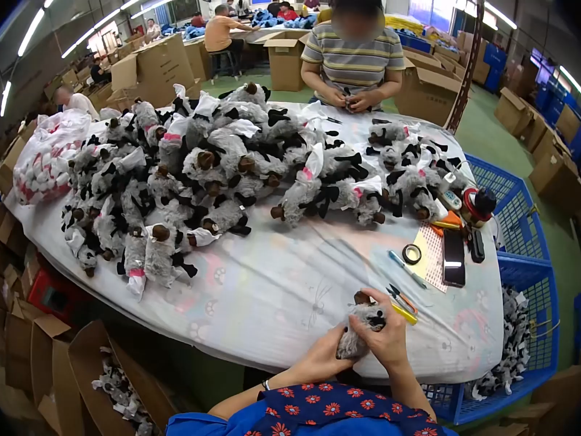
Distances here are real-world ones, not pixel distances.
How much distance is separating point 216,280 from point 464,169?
0.95 m

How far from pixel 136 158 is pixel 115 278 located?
14.77 inches

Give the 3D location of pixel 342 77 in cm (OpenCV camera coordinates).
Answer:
(23.2, -62.5, 82.6)

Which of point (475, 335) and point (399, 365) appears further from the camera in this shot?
point (475, 335)

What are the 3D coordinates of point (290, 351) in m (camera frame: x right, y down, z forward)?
(0.000, 0.273, 0.400)

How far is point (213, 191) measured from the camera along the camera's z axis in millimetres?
514

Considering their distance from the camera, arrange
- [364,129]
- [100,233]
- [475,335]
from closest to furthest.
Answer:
[475,335], [100,233], [364,129]

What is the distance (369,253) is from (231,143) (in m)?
0.43

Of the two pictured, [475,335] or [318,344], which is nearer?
[318,344]

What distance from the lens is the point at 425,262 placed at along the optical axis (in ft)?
1.65

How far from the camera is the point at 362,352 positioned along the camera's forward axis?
0.31m

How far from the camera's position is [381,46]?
698 mm

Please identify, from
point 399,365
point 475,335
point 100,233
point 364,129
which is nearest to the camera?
point 399,365

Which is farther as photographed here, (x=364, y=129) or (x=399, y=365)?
(x=364, y=129)

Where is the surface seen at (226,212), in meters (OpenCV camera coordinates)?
(-0.160, -0.013, 0.540)

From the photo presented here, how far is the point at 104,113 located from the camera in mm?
1527

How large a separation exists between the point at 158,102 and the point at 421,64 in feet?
8.83

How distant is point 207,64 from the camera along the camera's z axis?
2.86 meters

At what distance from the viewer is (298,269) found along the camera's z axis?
1.668 feet

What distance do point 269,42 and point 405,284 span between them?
8.737 feet

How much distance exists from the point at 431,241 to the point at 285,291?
42.6 centimetres

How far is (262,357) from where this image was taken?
389mm

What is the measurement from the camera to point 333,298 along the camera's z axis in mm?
463
